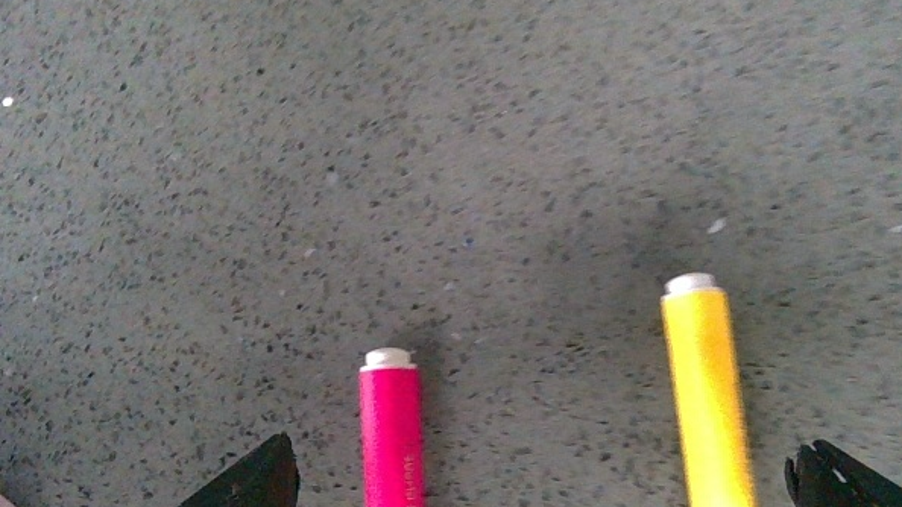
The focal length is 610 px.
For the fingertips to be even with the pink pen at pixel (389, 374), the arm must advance 2.1 inches.
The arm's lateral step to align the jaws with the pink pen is 1.3 inches to the left.
